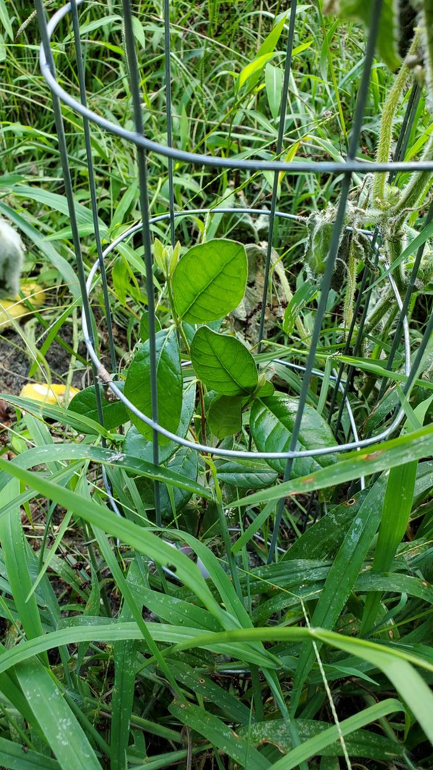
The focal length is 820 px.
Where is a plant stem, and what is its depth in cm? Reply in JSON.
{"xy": [187, 348], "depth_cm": 63.7}
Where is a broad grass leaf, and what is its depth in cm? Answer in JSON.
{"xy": [342, 575], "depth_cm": 59.6}
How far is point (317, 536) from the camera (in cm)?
65.1
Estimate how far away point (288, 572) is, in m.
0.633
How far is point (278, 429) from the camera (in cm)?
59.7
